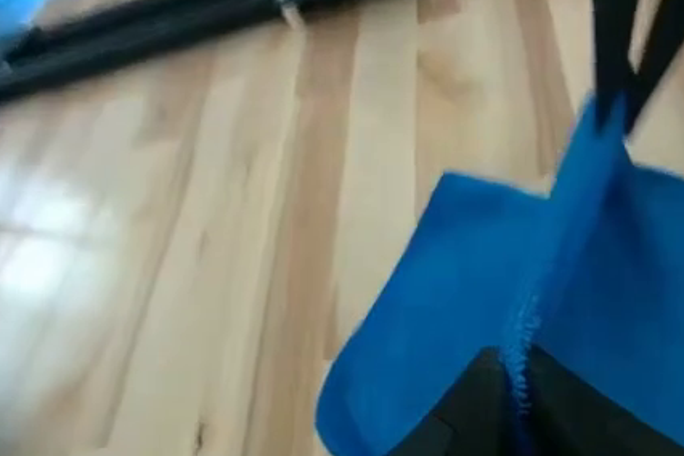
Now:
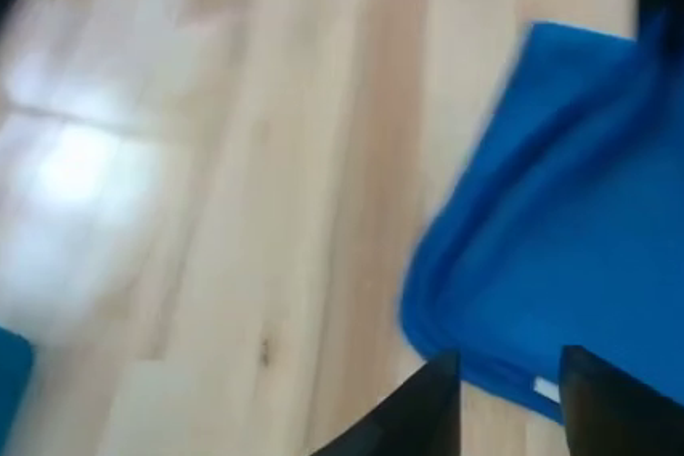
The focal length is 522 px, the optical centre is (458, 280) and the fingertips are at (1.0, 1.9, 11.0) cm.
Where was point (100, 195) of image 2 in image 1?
[55, 301]
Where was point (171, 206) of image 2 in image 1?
[119, 311]
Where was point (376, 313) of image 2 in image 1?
[293, 413]
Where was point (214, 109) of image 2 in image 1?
[161, 224]
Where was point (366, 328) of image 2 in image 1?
[286, 422]
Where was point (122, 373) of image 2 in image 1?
out of view
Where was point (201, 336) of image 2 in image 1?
[143, 426]
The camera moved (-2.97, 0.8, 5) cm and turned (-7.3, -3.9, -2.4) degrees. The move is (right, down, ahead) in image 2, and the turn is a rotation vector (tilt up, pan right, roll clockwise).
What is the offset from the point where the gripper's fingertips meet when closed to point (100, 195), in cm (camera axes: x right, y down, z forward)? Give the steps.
Same point in image 1: (55, 301)
Lens distortion: small, but the point shifts too little to triangulate reliably
Estimated depth: about 27.2 cm
Right of the camera: about -18.9 cm
Down from the camera: about -4.5 cm
From the fingertips = (right, down, depth) - fingertips = (-18.9, -4.5, 27.2) - (1.0, 1.9, 11.0) = (-19.9, -6.4, 16.2) cm
Would closing now pinch that exact spot? no
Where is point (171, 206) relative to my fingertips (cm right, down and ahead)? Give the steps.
Same point in image 1: (119, 311)
Lens distortion: small
Corrected for the turn = (119, 311) rotated by (7.3, 3.9, 2.4) degrees = (167, 232)
Shift in y = 232 - 206 = 26 px
Pixels from centre = 232 - 280 = -48 px
Depth = (focal length * move down - pixels from centre * move ahead) / shift = (522 * 0.8 - (-48) * 5) / 26 = (417.6 - (-240)) / 26 = 657.6 / 26 = 25.3 cm
Right of the camera: about -14.1 cm
Down from the camera: about -3.6 cm
From the fingertips = (right, down, depth) - fingertips = (-14.1, -3.6, 25.3) - (1.0, 1.9, 11.0) = (-15.1, -5.5, 14.3) cm
Would closing now pinch that exact spot? no
